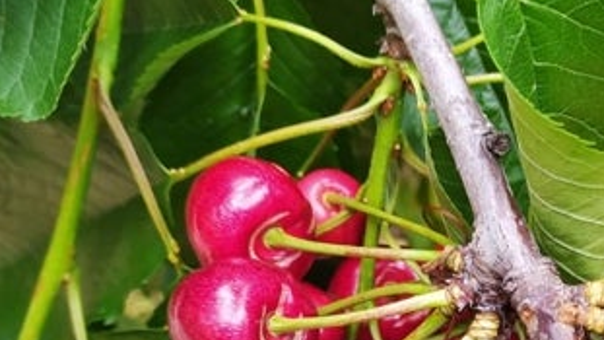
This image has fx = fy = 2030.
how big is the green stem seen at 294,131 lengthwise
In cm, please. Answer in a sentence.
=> It's 4.5 cm long.
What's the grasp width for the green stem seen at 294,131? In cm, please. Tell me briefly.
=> 0.2 cm wide.
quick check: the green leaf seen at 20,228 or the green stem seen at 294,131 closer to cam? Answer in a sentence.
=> The green stem is the nearer one.
